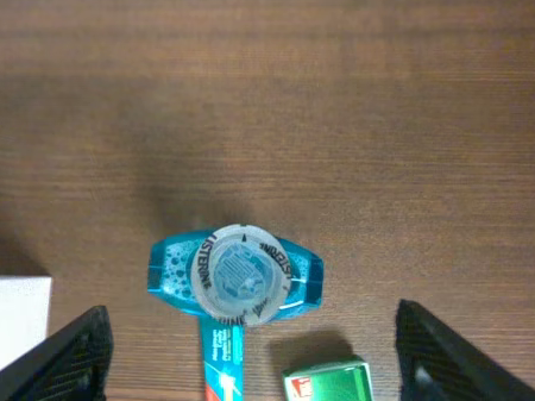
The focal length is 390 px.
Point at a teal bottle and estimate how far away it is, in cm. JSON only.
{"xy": [233, 275], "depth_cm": 12.0}
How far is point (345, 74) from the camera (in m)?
0.331
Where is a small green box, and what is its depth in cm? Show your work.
Location: (329, 382)
Edges: (283, 378), (370, 378)
Span in pixels = 370 − 283 = 87 px
True span ≈ 5.7 cm
Depth = focal length × true span ÷ span in pixels = 390 × 5.7 ÷ 87 = 25.6 cm
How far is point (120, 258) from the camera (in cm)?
28.9
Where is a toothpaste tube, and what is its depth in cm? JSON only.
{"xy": [218, 359], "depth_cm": 26.4}
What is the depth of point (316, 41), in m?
0.336
